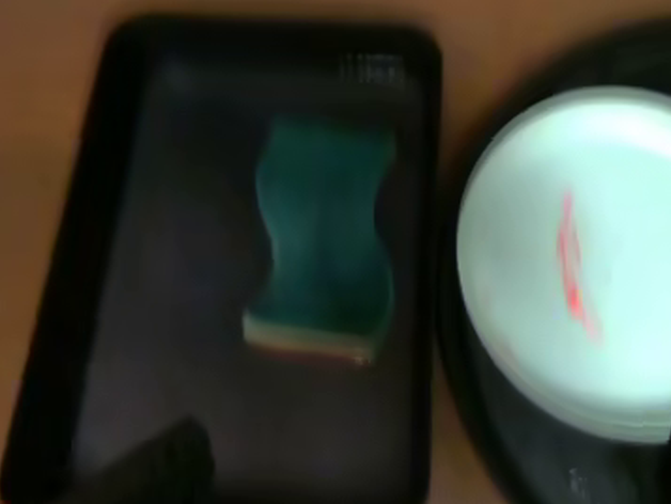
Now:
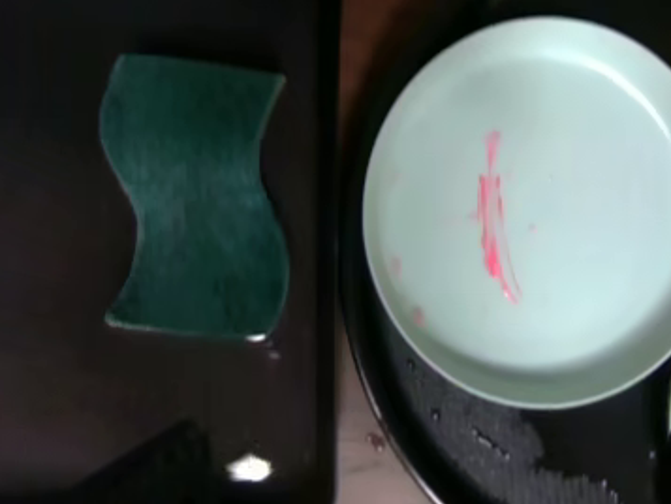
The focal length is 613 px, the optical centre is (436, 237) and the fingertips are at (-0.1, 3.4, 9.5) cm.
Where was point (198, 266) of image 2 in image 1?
[320, 282]
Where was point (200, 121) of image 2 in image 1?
[330, 172]
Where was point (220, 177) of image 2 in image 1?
[342, 214]
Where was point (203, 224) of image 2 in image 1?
[325, 249]
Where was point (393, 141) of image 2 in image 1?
[482, 196]
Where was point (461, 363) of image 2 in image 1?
[550, 392]
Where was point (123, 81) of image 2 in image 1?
[275, 145]
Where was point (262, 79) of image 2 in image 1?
[380, 141]
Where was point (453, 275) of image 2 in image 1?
[540, 314]
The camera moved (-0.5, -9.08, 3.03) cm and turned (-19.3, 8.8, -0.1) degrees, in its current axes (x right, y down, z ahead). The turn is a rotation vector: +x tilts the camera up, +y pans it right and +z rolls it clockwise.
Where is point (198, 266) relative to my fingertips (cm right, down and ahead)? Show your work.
In image 1: (320, 282)
Lens distortion: small
Corrected for the turn = (320, 282) rotated by (19.3, -8.8, 0.1) degrees = (212, 68)
Parallax in y = 68 - 266 = -198 px
Pixels from centre = 68 - 237 = -169 px
Depth = (focal length * move down - pixels from centre * move ahead) / parallax = (613 * (-9.08) - (-169) * 3.03) / (-198) = (-5566.04 - (-512.07)) / (-198) = -5053.97 / (-198) = 25.5 cm
Right of the camera = (x - centre x) * depth / focal length = (198 - 436) * 25.5 / 613 = -9.9 cm
Down from the camera = (y - centre y) * depth / focal length = (266 - 237) * 25.5 / 613 = 1.2 cm
From the fingertips = (right, down, depth) - fingertips = (-9.9, 1.2, 25.5) - (-0.1, 3.4, 9.5) = (-9.8, -2.2, 16.0) cm
Between the fingers? no
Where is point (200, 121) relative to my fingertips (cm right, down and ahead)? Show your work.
In image 1: (330, 172)
Lens distortion: small
Corrected for the turn = (330, 172) rotated by (19.3, -8.8, 0.1) degrees = (212, -62)
Parallax in y = -62 - 121 = -183 px
Pixels from centre = -62 - 237 = -299 px
Depth = (focal length * move down - pixels from centre * move ahead) / parallax = (613 * (-9.08) - (-299) * 3.03) / (-183) = (-5566.04 - (-905.97)) / (-183) = -4660.07 / (-183) = 25.5 cm
Right of the camera = (x - centre x) * depth / focal length = (200 - 436) * 25.5 / 613 = -9.8 cm
Down from the camera = (y - centre y) * depth / focal length = (121 - 237) * 25.5 / 613 = -4.8 cm
From the fingertips = (right, down, depth) - fingertips = (-9.8, -4.8, 25.5) - (-0.1, 3.4, 9.5) = (-9.7, -8.2, 16.0) cm
Between the fingers? no
